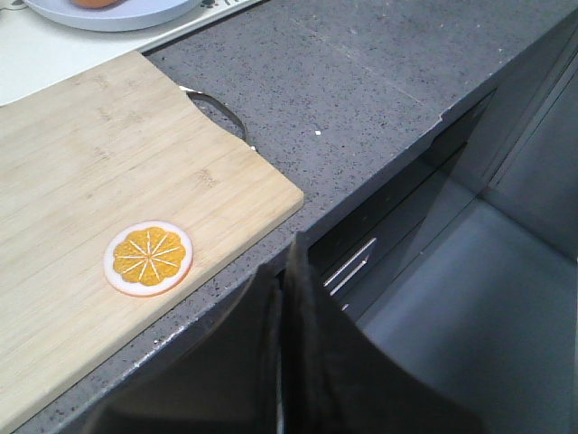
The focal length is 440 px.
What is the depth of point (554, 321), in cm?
124.2
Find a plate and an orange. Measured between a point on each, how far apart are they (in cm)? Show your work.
Plate: pixel (123, 15), depth ≈ 49.3 cm
Orange: pixel (149, 257), depth ≈ 31.1 cm
Difference in the image plane ≈ 25.6 cm
Depth difference = 49.3 - 31.1 = 18.2 cm
Distance = sqrt(difference in the image plane^2 + depth difference^2) = sqrt(25.6^2 + 18.2^2) = 31.4 cm
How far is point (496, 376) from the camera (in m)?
1.141
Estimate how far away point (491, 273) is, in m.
1.316
